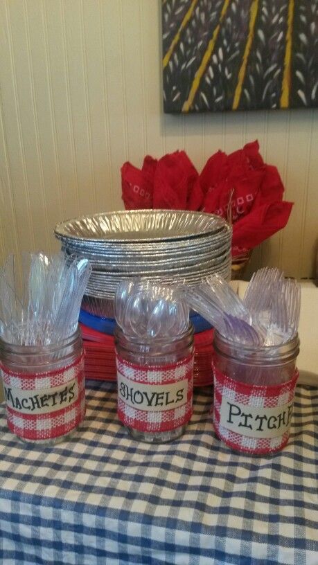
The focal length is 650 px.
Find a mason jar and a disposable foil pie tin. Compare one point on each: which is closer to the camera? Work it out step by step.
Mason jar: pixel (254, 393), depth: about 68.4 cm
Disposable foil pie tin: pixel (147, 247), depth: about 80.1 cm
Compare the depths: 68.4 < 80.1
Answer: mason jar
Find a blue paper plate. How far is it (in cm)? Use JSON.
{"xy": [111, 323], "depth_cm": 84.2}
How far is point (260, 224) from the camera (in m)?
1.190
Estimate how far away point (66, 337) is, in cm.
72.0
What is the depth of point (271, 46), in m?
1.256
